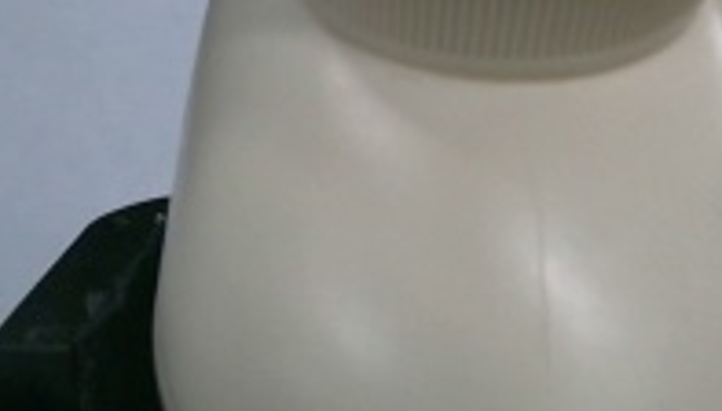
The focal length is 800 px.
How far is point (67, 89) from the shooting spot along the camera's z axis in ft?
1.094

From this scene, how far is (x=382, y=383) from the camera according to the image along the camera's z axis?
2.03 inches

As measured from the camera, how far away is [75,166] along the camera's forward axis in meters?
0.305

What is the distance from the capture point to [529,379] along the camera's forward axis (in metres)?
0.051

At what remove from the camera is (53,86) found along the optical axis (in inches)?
13.16

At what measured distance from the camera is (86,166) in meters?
0.305

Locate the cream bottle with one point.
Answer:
(503, 317)

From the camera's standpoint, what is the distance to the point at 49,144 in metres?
0.312

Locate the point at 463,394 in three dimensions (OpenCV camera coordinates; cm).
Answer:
(0.7, 1.2, 5.1)

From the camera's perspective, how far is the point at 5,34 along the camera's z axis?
1.167 ft
